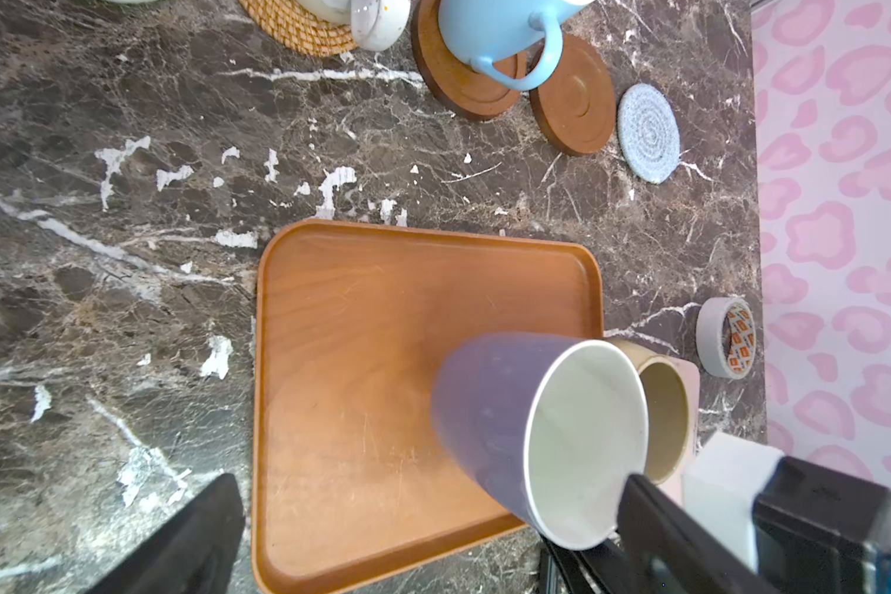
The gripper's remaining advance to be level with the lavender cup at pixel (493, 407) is eight centimetres.
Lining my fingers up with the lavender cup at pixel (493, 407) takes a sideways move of three centimetres right.
